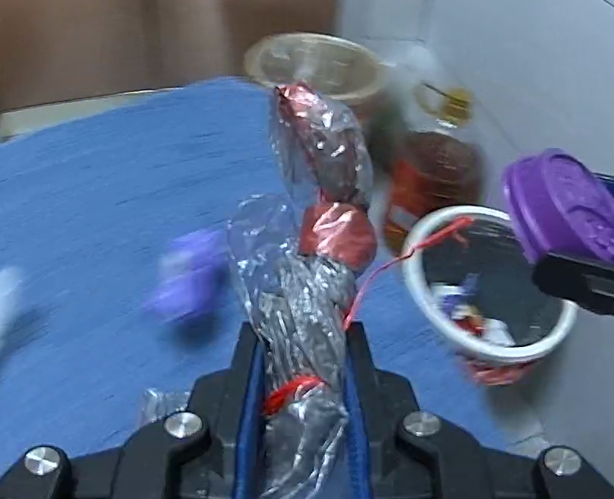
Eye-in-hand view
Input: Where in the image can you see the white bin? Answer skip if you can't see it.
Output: <489, 291>
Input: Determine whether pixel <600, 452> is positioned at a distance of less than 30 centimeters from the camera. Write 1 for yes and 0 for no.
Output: 0
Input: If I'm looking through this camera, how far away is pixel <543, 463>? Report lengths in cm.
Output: 6.8 centimeters
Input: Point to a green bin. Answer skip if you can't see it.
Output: skip
